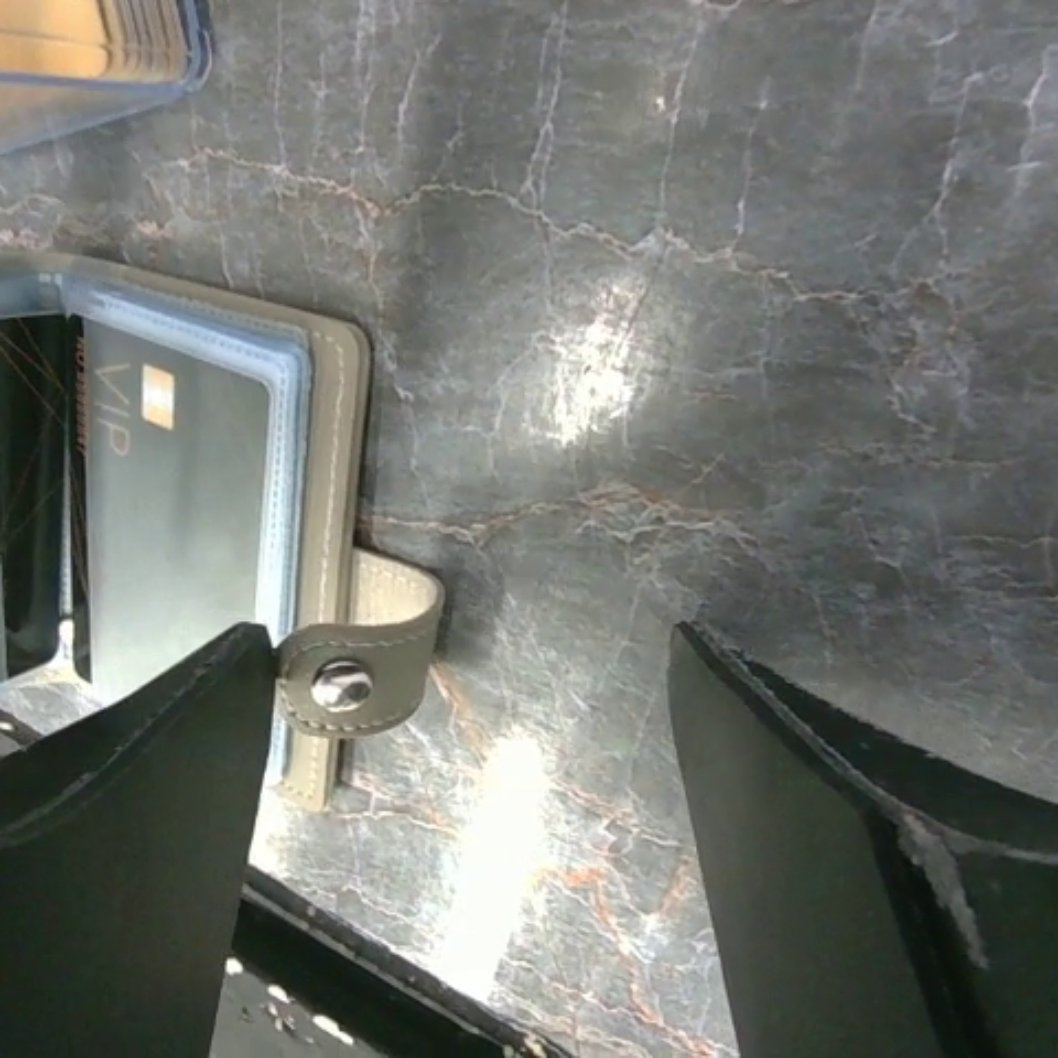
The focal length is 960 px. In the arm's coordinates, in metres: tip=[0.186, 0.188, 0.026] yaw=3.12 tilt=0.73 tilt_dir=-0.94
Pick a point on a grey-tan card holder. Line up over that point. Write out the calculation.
Grey-tan card holder: at (358, 644)
Going straight down, the gripper lands at: (528, 599)
Offset right in the image ~ -0.019 m
Offset up in the image ~ -0.003 m
Image right, in the arm's axes = (cos(yaw), sin(yaw)) = (cos(3.12), sin(3.12)) = (-1.000, 0.022)
Image up, in the arm's axes = (-sin(yaw), cos(yaw)) = (-0.022, -1.000)
Move = offset right * image right + offset up * image up = -0.019 * (-1.000, 0.022) + (-0.003) * (-0.022, -1.000) = (0.019, 0.003) m
Target = tip + move = (0.186, 0.188) + (0.019, 0.003) = (0.205, 0.191) m
Distance to move = sqrt(0.019**2 + 0.003**2) = 0.019 m
Lined up to begin with (within 0.02 m)? 0.019 < 0.02, so yes
